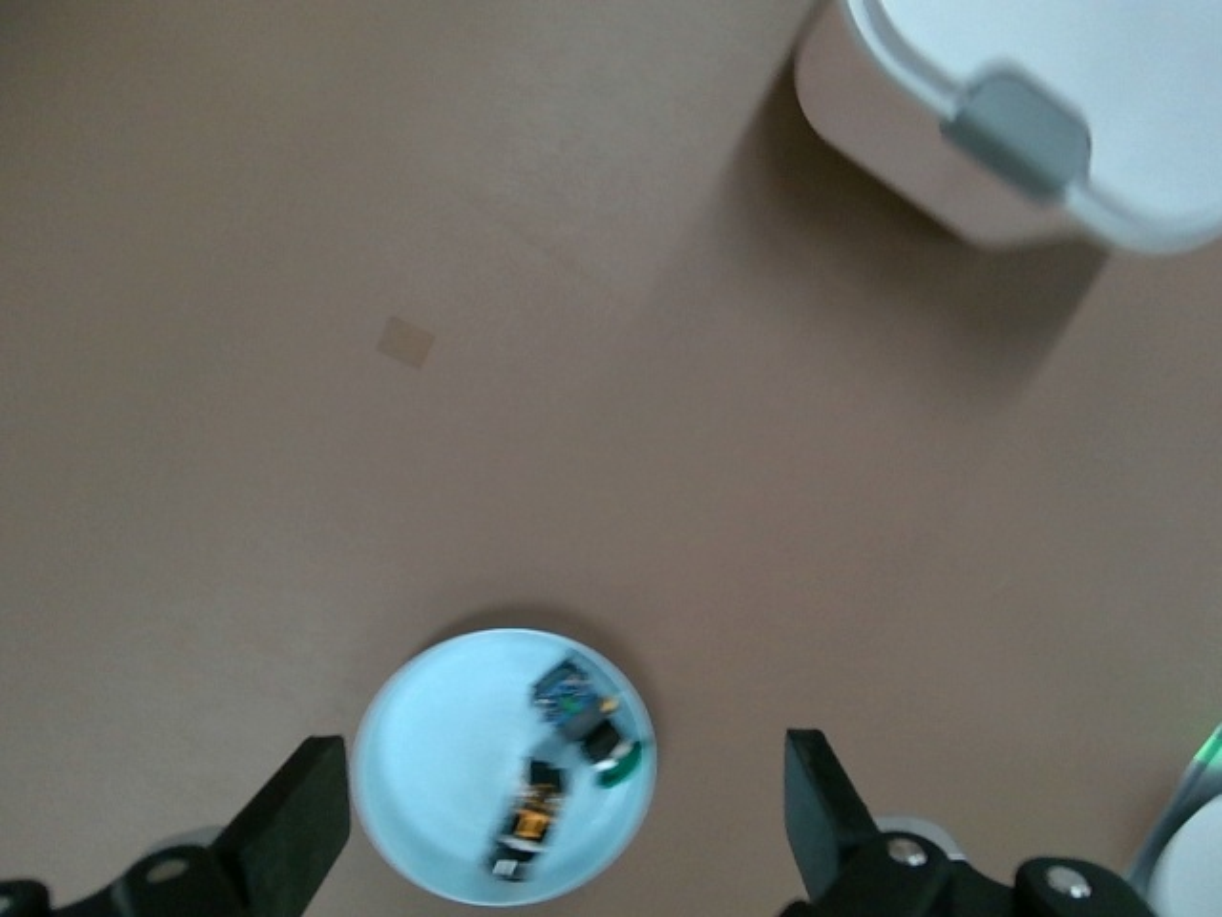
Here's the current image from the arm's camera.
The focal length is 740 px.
<question>Determine the length of the grey clip at (1022, 130). I need it in m. Number only.</question>
<answer>0.069</answer>
<question>whats closer to the camera the grey clip at (1022, 130) or the orange switch at (529, 824)</question>
<answer>grey clip</answer>
<question>Please estimate how far the orange switch at (529, 824) lies from the plate at (430, 765). I need it in m. Number only.</question>
<answer>0.075</answer>
<question>From this vantage point, how far off is the plate at (430, 765)? I need it in m. Number only.</question>
<answer>0.474</answer>
